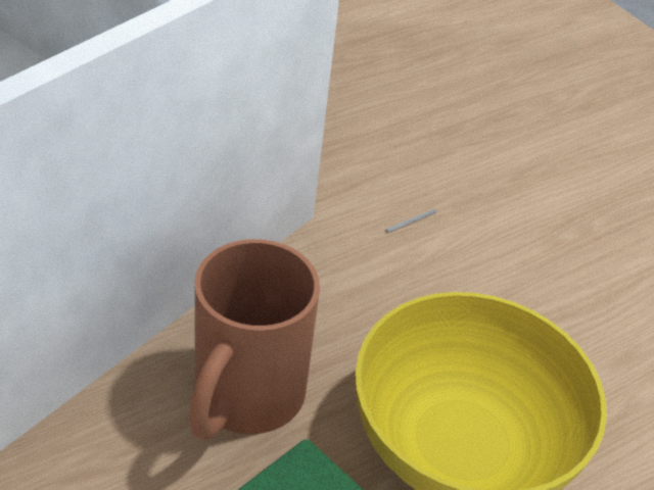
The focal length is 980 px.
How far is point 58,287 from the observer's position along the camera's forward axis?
1.675 feet

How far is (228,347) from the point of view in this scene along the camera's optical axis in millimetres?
510

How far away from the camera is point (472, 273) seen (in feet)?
2.238

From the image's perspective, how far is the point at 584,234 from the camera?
28.45 inches

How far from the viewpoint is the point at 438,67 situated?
0.862 meters

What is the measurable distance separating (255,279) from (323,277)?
0.336 ft

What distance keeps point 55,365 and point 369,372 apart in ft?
0.581

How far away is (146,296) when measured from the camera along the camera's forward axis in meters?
0.583

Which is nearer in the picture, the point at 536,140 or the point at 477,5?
the point at 536,140

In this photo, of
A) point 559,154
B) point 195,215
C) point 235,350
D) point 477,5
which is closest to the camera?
point 235,350

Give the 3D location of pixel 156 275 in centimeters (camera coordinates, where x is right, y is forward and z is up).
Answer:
(-10.1, 58.0, -1.8)

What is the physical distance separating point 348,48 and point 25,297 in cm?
46.1

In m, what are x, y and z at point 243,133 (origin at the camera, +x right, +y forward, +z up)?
(-0.049, 0.576, 0.066)

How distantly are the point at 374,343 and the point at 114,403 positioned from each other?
157 mm

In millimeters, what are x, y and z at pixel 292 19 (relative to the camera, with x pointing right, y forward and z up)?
(-19, 555, 128)

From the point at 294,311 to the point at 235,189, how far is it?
0.087 m

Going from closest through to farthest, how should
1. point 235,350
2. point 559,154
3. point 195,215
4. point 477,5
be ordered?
point 235,350, point 195,215, point 559,154, point 477,5

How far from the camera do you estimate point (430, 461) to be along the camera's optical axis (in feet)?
1.846

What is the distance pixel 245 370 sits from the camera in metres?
0.527

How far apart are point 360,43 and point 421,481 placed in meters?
0.484

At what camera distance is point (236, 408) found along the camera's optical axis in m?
0.553

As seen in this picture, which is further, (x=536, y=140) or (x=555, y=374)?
(x=536, y=140)
